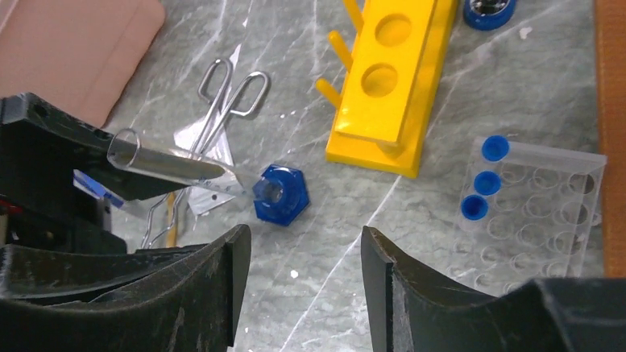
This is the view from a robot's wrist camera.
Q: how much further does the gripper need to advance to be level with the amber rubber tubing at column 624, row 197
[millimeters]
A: It's 52 mm.
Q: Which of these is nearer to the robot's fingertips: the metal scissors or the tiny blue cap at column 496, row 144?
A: The tiny blue cap is nearer.
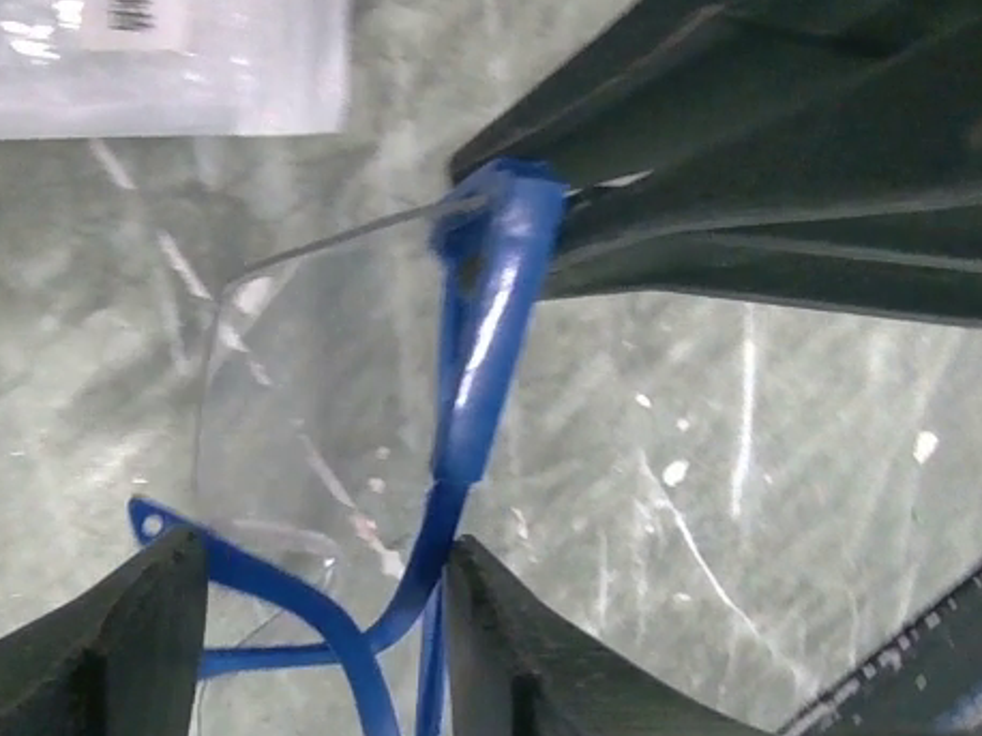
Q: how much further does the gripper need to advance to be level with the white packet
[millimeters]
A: It's 83 mm.
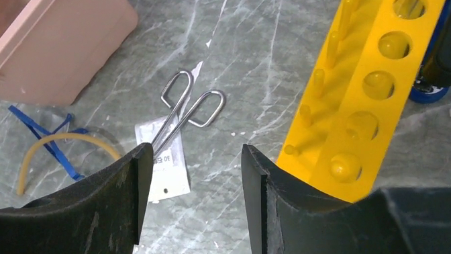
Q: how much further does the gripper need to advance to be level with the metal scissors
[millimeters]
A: It's 159 mm.
